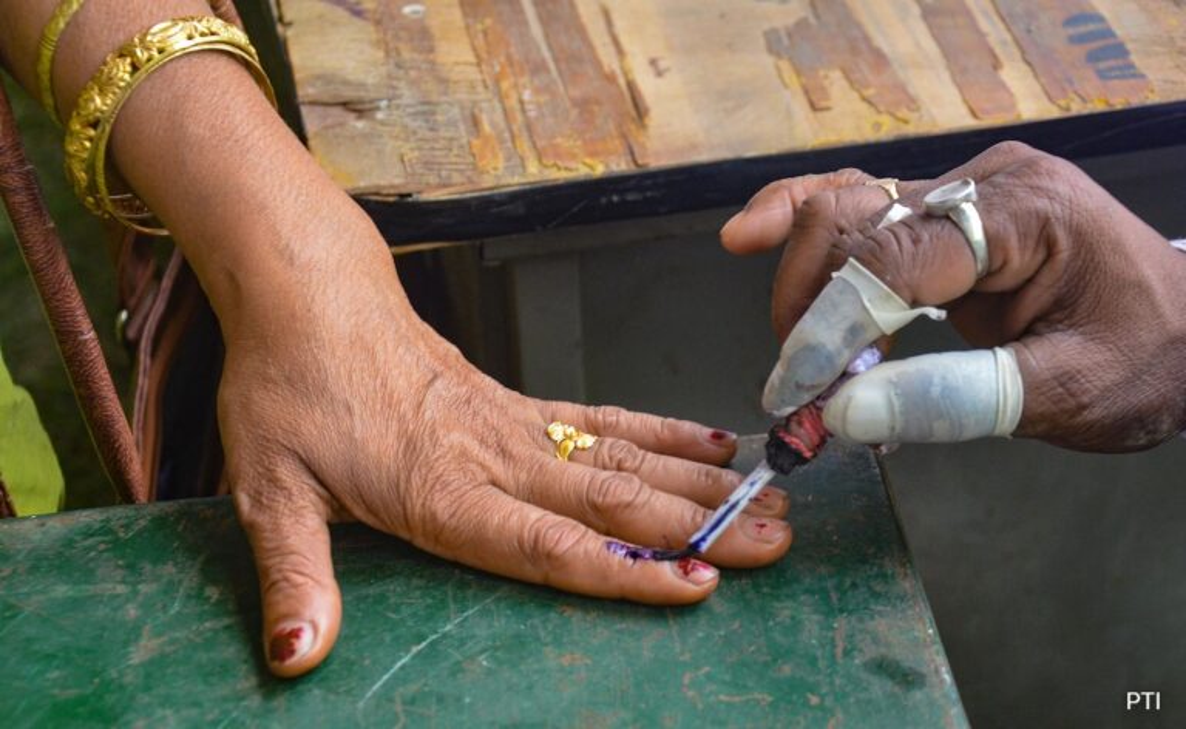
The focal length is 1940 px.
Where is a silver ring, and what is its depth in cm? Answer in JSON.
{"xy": [961, 217], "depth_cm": 48.3}
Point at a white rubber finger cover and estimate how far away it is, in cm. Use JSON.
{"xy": [930, 399], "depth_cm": 47.8}
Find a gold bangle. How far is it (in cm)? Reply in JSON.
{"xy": [119, 91], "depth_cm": 54.2}
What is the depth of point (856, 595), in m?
0.49
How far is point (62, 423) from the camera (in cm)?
67.4
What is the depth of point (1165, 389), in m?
0.50
